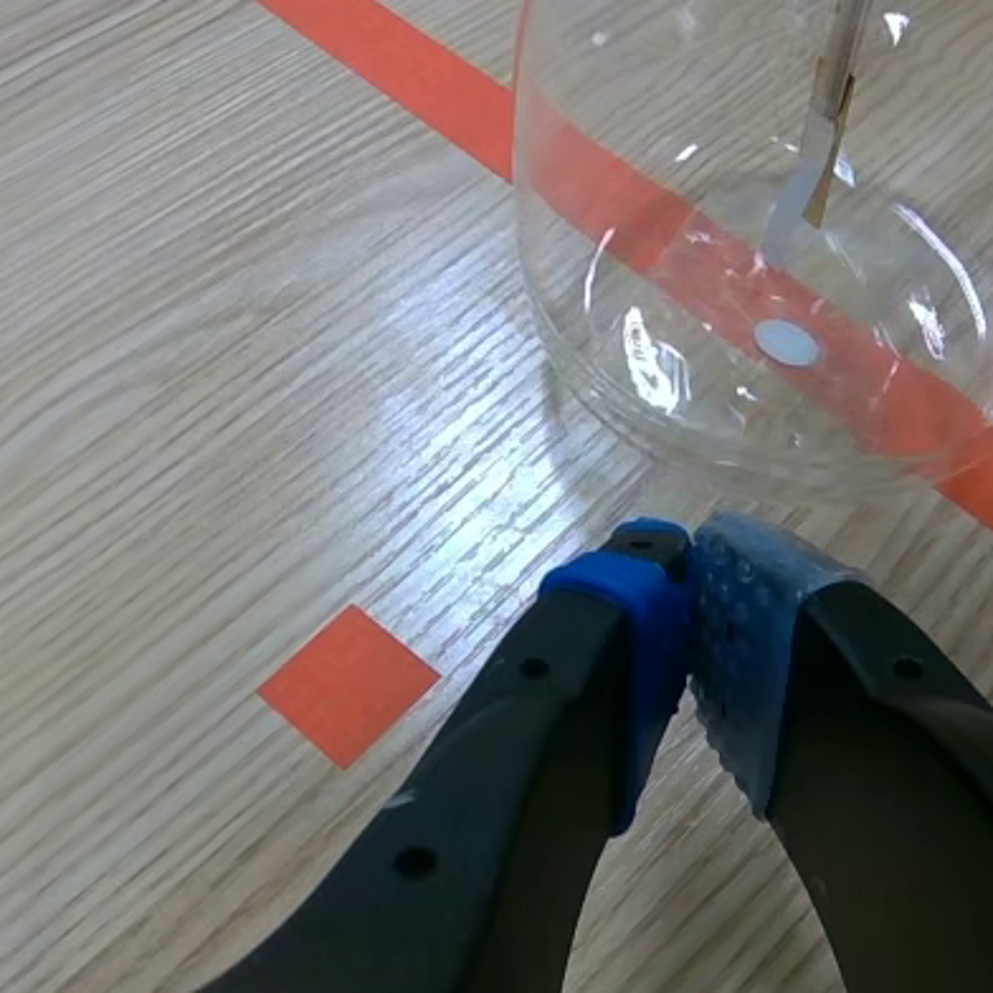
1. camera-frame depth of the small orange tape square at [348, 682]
It's about 15.2cm away.
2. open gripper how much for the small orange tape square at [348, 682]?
roughly 1.9cm
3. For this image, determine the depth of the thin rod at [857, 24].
Roughly 13.0cm.
